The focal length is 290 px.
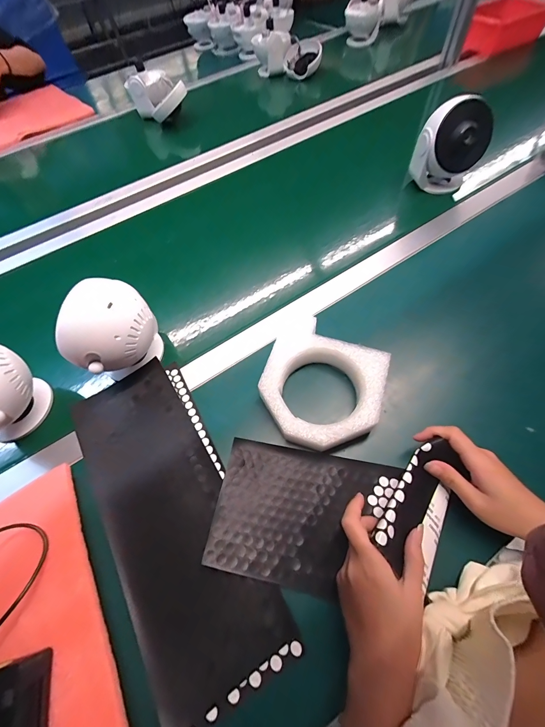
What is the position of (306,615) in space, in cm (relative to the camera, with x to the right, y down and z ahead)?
(3.2, 24.0, 27.7)

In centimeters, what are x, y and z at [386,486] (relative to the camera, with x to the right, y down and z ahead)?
(12.9, 13.9, 32.8)

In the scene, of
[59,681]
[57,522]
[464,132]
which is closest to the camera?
[59,681]

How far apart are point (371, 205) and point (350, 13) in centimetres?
75.9

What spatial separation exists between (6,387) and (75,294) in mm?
137

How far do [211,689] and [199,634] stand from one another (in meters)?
0.041

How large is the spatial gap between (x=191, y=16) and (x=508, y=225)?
140.9 cm

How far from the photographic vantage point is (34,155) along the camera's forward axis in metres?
1.074

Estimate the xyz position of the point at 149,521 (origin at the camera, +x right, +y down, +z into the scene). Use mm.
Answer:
(-132, 169, 312)

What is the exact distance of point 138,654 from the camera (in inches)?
10.59

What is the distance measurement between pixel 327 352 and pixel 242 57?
1.319 m

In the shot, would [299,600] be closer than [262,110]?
Yes

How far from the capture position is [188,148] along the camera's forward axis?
2.926 ft

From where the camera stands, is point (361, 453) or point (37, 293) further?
point (37, 293)

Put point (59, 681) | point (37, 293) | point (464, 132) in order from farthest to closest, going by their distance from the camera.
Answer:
point (37, 293) → point (464, 132) → point (59, 681)

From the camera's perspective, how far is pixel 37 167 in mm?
1104

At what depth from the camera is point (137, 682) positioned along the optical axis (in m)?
0.258

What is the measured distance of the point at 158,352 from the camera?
0.447m

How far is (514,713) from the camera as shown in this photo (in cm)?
16.5

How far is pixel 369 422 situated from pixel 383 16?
1497 millimetres

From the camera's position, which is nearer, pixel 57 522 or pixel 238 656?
pixel 238 656

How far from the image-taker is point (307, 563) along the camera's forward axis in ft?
0.964

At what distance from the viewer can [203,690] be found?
0.260 meters
